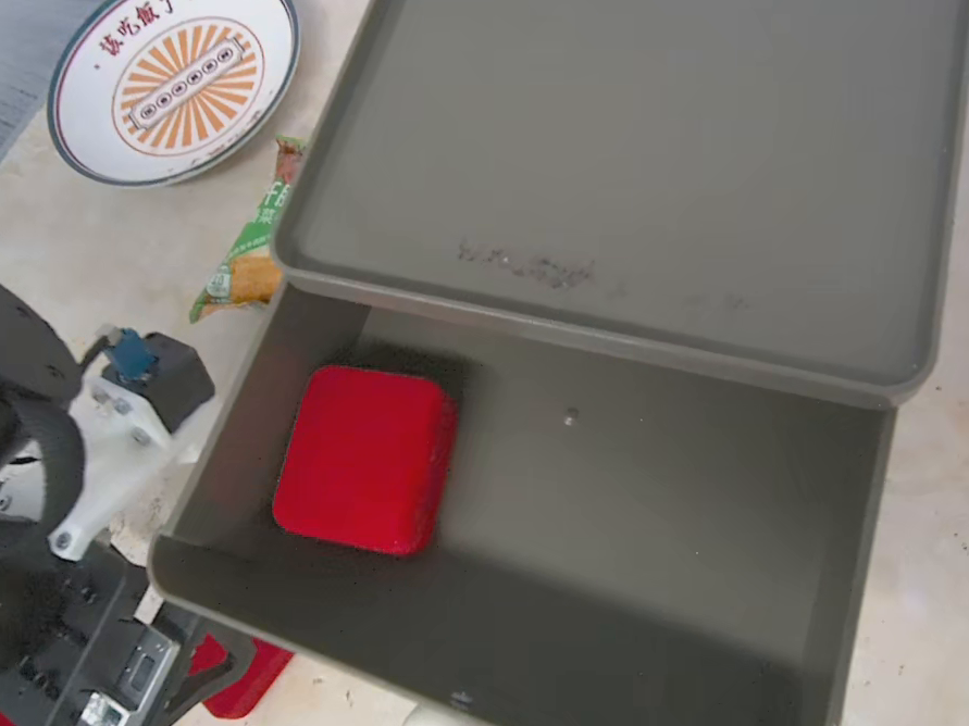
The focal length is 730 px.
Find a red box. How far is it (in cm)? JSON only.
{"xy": [363, 474], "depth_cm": 24.4}
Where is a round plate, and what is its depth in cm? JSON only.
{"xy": [175, 71], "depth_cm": 55.9}
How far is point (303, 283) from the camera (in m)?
0.229
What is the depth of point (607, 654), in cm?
23.1
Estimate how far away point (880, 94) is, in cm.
22.3
